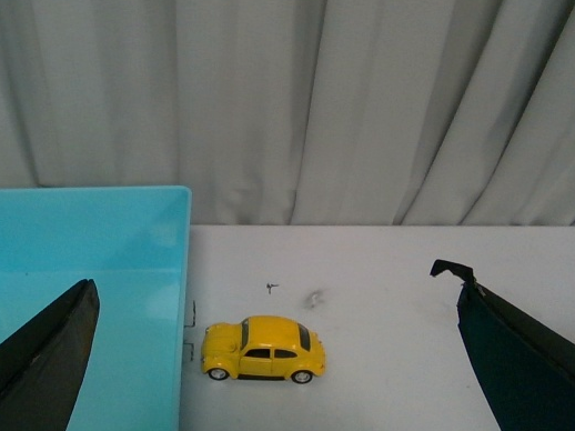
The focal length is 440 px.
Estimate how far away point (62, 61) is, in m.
0.414
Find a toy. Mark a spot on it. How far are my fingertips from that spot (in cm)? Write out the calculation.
Where the fingertips would meet: pixel (268, 283), depth ≈ 10.2 cm
Toy: pixel (263, 347), depth ≈ 36.0 cm
Ahead = object depth - fingertip depth = 36.0 - 10.2 = 25.8 cm
Right of the fingertips ≈ 1.9 cm
Down from the fingertips ≈ 10.7 cm
Total distance = sqrt(ahead^2 + right^2 + down^2) = sqrt(25.8^2 + 1.9^2 + 10.7^2) = 28.0 cm
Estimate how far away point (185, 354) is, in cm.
39.3
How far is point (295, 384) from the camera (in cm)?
37.2
